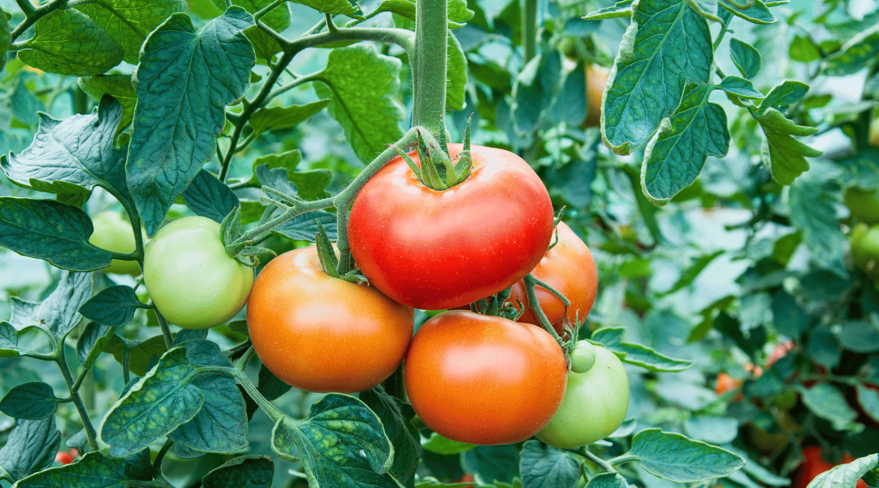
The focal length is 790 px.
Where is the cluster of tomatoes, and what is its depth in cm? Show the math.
Position in the image: (429, 277)
Edge pixels: (144, 260), (619, 361)
Size in pixels = sqrt((619 - 144)**2 + (361 - 260)**2) = 486 px
Actual size ~ 20.7 cm
Depth = focal length * actual size / size in pixels = 790 * 20.7 / 486 = 33.6 cm
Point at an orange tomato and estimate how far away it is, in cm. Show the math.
Position in the image: (324, 326)
Edge pixels: (250, 292), (400, 361)
Size in pixels = sqrt((400 - 250)**2 + (361 - 292)**2) = 165 px
Actual size ~ 7.1 cm
Depth = focal length * actual size / size in pixels = 790 * 7.1 / 165 = 34.0 cm
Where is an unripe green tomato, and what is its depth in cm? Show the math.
Position in the image: (194, 274)
Edge pixels: (162, 227), (226, 320)
Size in pixels = sqrt((226 - 162)**2 + (320 - 227)**2) = 113 px
Actual size ~ 4.9 cm
Depth = focal length * actual size / size in pixels = 790 * 4.9 / 113 = 34.3 cm
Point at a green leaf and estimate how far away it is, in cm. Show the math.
Position in the image: (184, 105)
Edge pixels: (147, 233), (233, 5)
Size in pixels = sqrt((233 - 147)**2 + (233 - 5)**2) = 244 px
Actual size ~ 10.1 cm
Depth = focal length * actual size / size in pixels = 790 * 10.1 / 244 = 32.7 cm
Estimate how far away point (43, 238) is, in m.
0.354
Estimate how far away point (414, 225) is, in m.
0.309
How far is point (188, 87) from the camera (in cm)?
32.9
